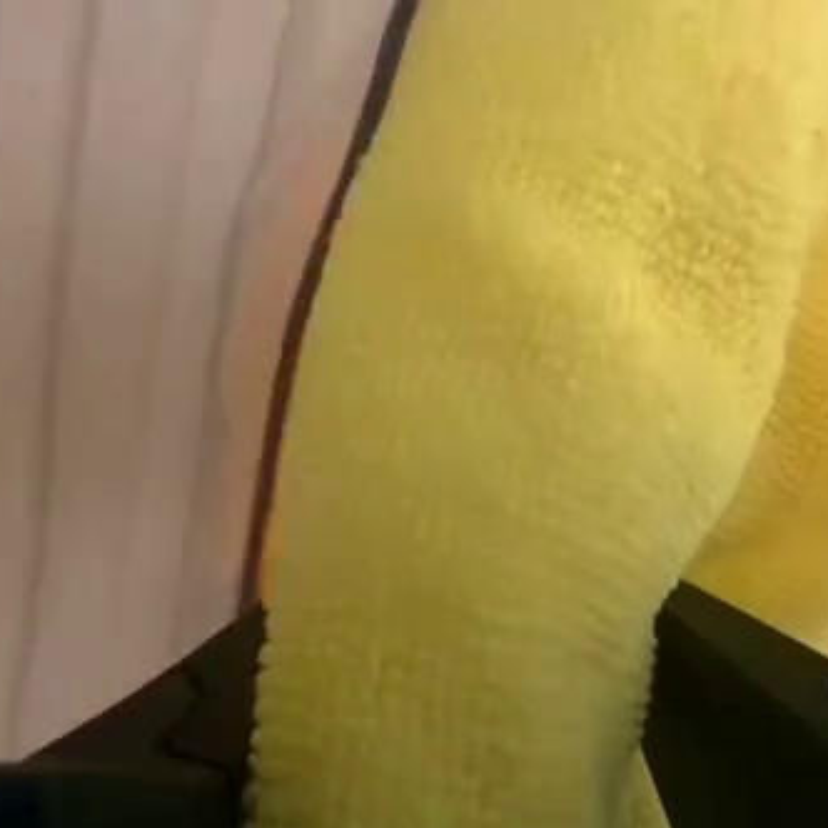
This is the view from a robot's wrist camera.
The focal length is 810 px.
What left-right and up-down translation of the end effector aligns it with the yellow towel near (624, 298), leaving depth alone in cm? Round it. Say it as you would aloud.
Right: one centimetre; up: four centimetres
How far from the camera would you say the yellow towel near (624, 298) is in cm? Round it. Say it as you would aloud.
Eight centimetres
